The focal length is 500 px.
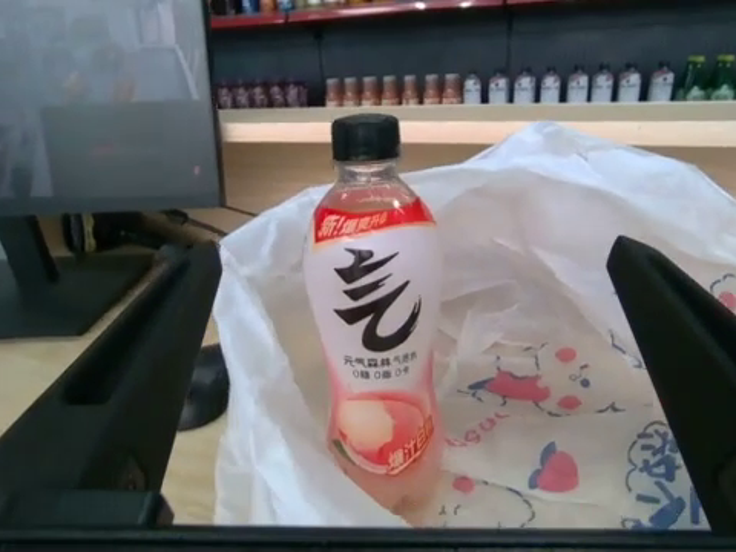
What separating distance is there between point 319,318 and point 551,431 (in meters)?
0.183

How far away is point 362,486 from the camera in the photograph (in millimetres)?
259

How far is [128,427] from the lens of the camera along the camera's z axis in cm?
7.7

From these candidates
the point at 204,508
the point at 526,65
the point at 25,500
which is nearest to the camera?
the point at 25,500

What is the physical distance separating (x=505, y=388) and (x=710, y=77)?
168.8 centimetres

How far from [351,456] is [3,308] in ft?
1.541

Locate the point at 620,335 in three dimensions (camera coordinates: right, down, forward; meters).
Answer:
(0.173, 0.041, 0.341)

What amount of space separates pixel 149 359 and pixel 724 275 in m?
0.305

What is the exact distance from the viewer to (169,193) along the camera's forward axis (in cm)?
49.1

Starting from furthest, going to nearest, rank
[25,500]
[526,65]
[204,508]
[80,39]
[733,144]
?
[526,65] → [80,39] → [733,144] → [204,508] → [25,500]

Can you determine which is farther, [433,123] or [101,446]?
[433,123]

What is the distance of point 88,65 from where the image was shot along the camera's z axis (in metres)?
0.473

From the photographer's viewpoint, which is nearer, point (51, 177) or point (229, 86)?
point (51, 177)

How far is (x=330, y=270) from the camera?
0.697 feet

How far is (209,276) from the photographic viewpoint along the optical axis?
0.364 ft

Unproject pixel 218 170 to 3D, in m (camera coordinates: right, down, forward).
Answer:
(-0.143, -0.100, 0.485)

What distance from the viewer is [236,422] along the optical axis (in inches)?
9.26

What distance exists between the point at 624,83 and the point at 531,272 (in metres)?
1.523

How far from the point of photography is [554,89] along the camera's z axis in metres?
1.639

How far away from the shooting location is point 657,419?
12.03 inches

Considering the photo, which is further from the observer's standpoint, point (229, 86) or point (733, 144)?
point (229, 86)

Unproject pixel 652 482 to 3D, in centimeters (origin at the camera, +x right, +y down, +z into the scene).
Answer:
(15.9, 11.5, 27.7)

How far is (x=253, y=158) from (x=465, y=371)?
35.5 cm
